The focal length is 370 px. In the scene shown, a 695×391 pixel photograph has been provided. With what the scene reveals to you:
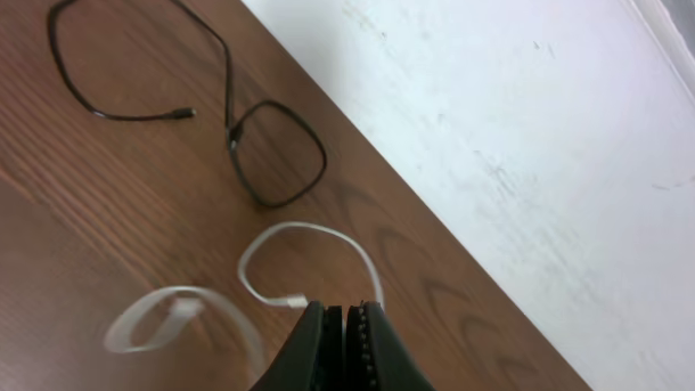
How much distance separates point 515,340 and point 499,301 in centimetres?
7.3

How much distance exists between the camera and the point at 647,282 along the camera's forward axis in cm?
47.7

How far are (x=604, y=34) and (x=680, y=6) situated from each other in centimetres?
5.0

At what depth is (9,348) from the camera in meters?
0.309

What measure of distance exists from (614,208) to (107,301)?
1.826 feet

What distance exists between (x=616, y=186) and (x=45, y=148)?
0.599m

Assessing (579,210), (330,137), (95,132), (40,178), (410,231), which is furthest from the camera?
(410,231)

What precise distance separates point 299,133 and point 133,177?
212mm

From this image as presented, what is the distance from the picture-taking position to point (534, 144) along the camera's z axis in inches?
16.99

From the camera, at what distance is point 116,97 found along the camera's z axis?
0.399 meters

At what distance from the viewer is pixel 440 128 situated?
487 millimetres

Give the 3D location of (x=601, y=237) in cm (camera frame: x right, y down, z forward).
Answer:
(32.2, 5.3, 46.9)

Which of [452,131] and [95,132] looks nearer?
[95,132]

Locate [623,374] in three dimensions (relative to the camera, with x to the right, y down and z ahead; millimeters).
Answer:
(478, 310, 641)

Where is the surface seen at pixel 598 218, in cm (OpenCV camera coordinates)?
(30.7, 2.8, 45.1)

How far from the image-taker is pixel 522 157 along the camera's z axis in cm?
45.2

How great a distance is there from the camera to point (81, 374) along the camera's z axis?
329mm

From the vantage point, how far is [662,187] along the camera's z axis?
386 millimetres

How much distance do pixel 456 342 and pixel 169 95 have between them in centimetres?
53.1

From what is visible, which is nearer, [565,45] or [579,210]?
[565,45]

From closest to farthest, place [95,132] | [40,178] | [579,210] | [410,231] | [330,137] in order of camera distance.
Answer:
1. [40,178]
2. [95,132]
3. [579,210]
4. [330,137]
5. [410,231]

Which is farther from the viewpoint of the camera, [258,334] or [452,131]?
[452,131]

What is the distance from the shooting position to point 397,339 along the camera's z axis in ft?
0.241
